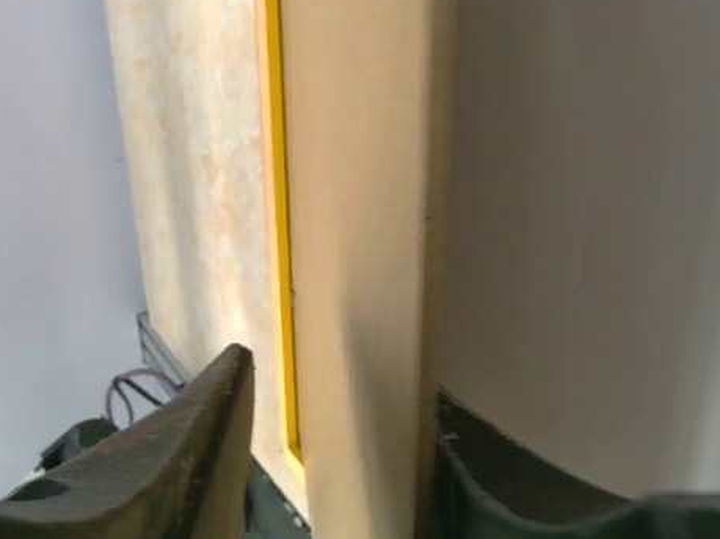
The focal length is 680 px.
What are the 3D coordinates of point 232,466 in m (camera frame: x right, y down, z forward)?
(-0.023, 0.036, 0.123)

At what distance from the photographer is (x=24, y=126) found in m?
0.79

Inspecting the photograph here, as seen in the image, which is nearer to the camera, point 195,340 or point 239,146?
point 239,146

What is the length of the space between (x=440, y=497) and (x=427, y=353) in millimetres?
18

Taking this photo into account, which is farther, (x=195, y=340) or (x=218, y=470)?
(x=195, y=340)

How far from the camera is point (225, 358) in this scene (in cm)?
13.0

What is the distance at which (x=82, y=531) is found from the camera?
5.0 centimetres

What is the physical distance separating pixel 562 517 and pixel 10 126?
2.826 ft

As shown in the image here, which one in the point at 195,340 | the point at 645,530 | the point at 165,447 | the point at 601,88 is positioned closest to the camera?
the point at 645,530

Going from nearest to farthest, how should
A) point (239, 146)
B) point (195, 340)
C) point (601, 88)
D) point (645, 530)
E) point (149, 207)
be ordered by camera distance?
point (645, 530)
point (601, 88)
point (239, 146)
point (195, 340)
point (149, 207)

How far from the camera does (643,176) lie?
7.48 inches

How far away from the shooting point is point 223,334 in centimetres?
58.6

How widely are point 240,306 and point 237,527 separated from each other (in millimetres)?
400

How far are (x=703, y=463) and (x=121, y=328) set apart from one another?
83.3 centimetres

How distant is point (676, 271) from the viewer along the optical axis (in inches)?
7.36

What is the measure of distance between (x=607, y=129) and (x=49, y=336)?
82.8cm

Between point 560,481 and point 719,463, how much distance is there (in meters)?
0.14

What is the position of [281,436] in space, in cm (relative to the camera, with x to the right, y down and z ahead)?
(-5.8, 12.2, 49.7)

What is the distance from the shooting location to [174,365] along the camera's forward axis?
783mm

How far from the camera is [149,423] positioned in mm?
97

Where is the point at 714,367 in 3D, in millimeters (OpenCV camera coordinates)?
(94, 26, 183)

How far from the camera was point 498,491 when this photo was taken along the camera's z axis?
2.93 inches

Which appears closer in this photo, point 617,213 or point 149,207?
point 617,213
